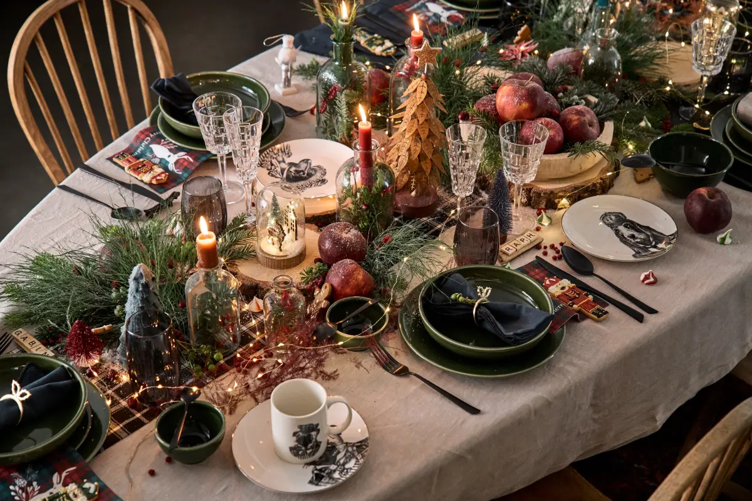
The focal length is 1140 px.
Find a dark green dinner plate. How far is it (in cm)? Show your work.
Location: (465, 362)
Edge pixels: (400, 332), (541, 364)
Size in pixels = √((541 − 400)² + (364 − 332)²) = 145 px
Physical size ≈ 23.5 cm
Distance = focal length × physical size / size in pixels = 1140 × 23.5 / 145 = 184.8 cm
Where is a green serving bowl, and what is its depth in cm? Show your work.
Location: (499, 293)
Edge pixels: (433, 338), (541, 285)
Size in pixels = √((541 − 433)² + (338 − 285)²) = 120 px
Physical size ≈ 20.3 cm
Distance = focal length × physical size / size in pixels = 1140 × 20.3 / 120 = 192.8 cm
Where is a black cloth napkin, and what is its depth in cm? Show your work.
Location: (485, 314)
Edge pixels: (425, 294), (541, 329)
Size in pixels = √((541 − 425)² + (329 − 294)²) = 121 px
Physical size ≈ 19.8 cm
Distance = focal length × physical size / size in pixels = 1140 × 19.8 / 121 = 186.5 cm
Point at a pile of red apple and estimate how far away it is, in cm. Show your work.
Location: (539, 110)
Edge pixels: (486, 95), (599, 134)
Size in pixels = √((599 − 486)² + (134 − 95)²) = 120 px
Physical size ≈ 23.5 cm
Distance = focal length × physical size / size in pixels = 1140 × 23.5 / 120 = 223.2 cm
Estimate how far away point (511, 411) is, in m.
1.78
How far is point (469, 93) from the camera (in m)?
2.41
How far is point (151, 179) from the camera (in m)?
2.26
